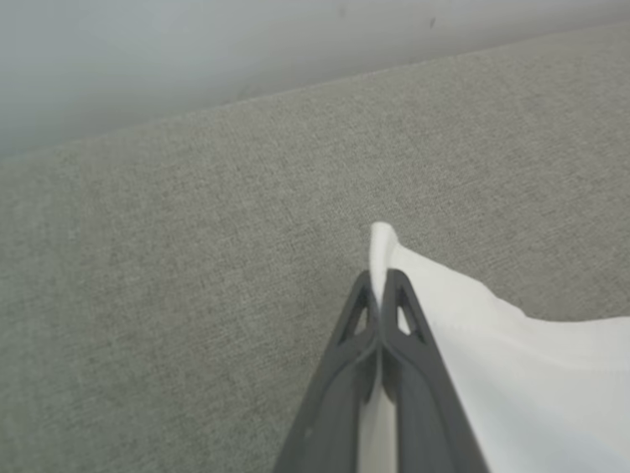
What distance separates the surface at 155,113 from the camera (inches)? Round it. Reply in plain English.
About 12 inches.
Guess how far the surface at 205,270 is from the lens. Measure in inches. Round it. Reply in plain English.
6 inches.
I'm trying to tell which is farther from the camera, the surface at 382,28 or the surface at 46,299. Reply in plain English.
Looks like the surface at 382,28.
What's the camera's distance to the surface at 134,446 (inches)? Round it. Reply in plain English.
Maybe 5 inches.
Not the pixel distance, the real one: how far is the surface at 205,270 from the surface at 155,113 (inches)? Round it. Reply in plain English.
Roughly 8 inches in a straight line.
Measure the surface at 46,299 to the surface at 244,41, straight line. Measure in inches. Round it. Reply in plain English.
Close to 8 inches.
